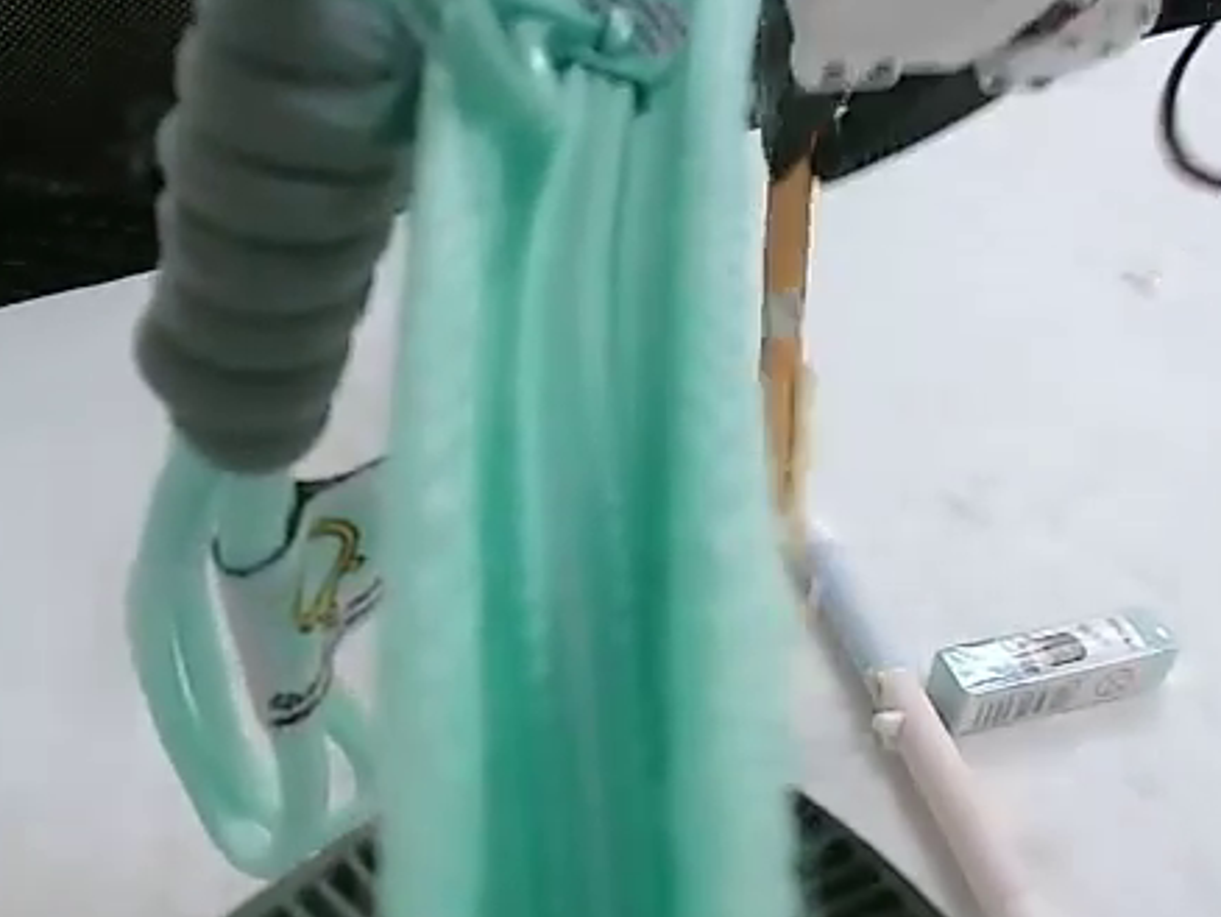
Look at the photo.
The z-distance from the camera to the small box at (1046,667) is 307 mm.
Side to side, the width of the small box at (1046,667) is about 21 mm.
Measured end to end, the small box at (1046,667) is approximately 60 mm.
